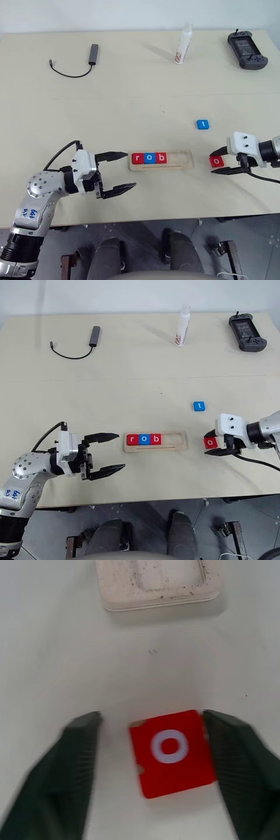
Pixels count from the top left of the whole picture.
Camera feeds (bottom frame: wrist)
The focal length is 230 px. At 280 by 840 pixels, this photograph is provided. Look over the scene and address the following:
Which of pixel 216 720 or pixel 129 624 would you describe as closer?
pixel 216 720

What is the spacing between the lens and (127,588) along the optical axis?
112mm

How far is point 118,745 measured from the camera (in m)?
0.11

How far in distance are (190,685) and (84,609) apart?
0.07m

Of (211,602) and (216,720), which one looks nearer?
(216,720)

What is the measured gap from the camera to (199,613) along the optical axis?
5.00 inches

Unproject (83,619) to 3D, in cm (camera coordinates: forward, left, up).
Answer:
(12.3, 3.0, 4.3)

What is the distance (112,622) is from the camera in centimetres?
12.3

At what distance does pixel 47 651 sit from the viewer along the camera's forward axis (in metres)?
0.12

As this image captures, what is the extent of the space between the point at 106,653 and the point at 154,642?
2.7 cm

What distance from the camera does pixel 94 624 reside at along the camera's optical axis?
0.12m

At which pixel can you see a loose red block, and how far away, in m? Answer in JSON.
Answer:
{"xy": [172, 751], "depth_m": 0.102}

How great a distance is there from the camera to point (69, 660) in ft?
0.40

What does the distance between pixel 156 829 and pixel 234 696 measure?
7.7 cm

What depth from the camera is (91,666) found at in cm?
12.1

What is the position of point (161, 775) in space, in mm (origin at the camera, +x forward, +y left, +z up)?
(100, -10, -33)

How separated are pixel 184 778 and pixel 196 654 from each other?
2.55 inches
